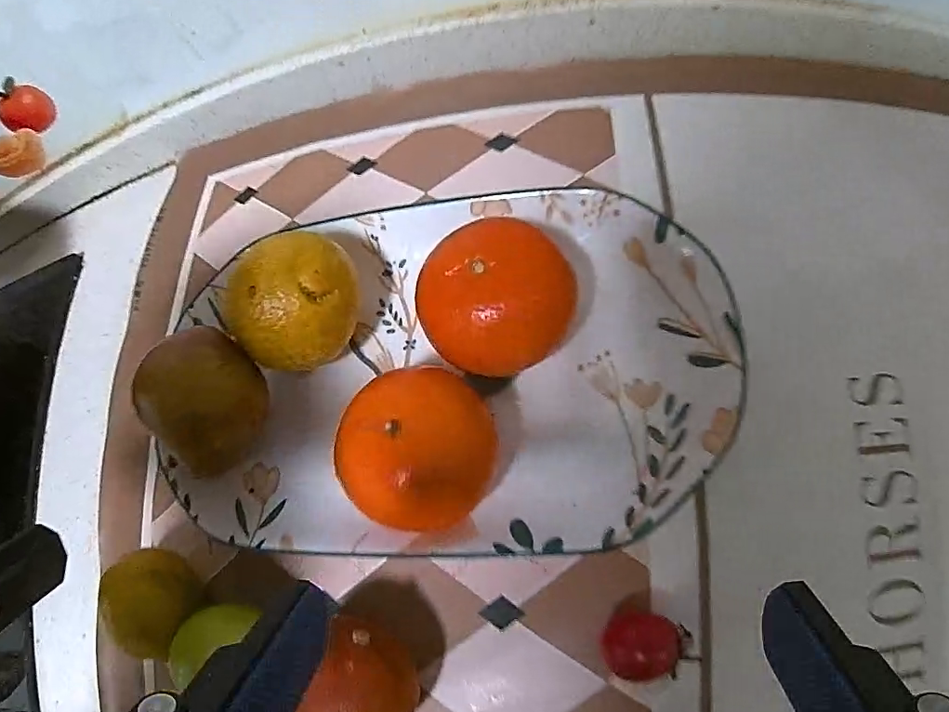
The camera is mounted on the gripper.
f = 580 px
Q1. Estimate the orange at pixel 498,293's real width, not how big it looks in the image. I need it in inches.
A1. Somewhere near 2.4 in.

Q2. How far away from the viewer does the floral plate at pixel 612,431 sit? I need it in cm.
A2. About 23.7 cm from the camera.

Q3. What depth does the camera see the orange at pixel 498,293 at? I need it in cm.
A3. About 20.7 cm.

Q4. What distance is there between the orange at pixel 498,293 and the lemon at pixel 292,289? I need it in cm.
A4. I get 8.5 cm.

